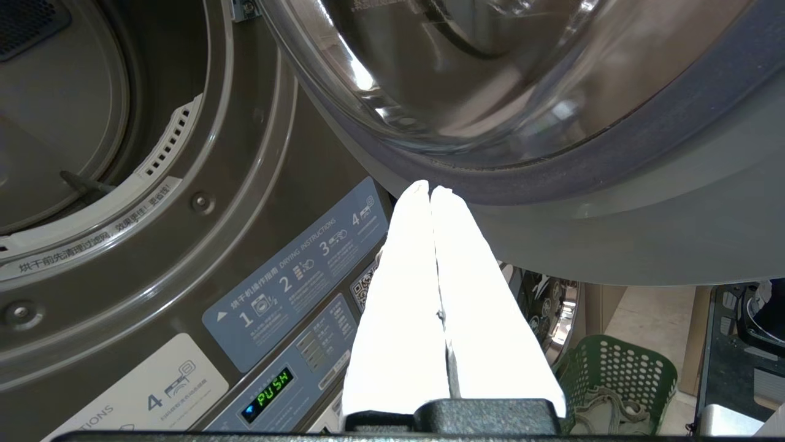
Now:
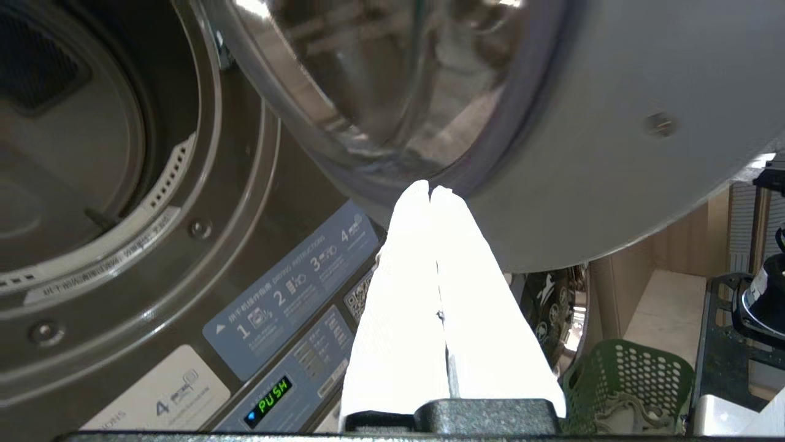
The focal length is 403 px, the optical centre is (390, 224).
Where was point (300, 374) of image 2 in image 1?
[302, 366]
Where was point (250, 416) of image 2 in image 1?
[248, 410]
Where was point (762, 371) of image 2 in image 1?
[765, 378]
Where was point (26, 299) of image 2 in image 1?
[1, 275]
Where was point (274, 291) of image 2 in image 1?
[280, 277]
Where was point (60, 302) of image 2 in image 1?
[39, 280]
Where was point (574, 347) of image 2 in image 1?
[561, 341]
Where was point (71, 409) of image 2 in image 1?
[50, 403]
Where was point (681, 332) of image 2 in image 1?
[660, 330]
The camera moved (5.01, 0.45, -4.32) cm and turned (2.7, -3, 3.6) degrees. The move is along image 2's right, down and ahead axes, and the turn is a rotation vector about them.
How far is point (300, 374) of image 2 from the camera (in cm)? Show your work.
In image 1: (302, 366)
Lens distortion: small
Without the rotation = (302, 366) rotated by (-2.7, 3, -3.6) degrees = (332, 391)
Parallax in x = 332 - 300 = 32 px
Pixels from centre = 332 - 390 = -58 px
Depth = (focal length * move right - pixels from centre * move ahead) / parallax = (403 * 5.01 - (-58) * (-4.32)) / 32 = (2019.03 - 250.56) / 32 = 1768.47 / 32 = 55.3 cm
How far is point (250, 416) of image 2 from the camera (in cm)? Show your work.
In image 1: (248, 410)
Lens distortion: small
Without the rotation = (248, 410) rotated by (-2.7, 3, -3.6) degrees = (281, 438)
Parallax in x = 281 - 250 = 31 px
Pixels from centre = 281 - 390 = -109 px
Depth = (focal length * move right - pixels from centre * move ahead) / parallax = (403 * 5.01 - (-109) * (-4.32)) / 31 = (2019.03 - 470.88) / 31 = 1548.15 / 31 = 49.9 cm
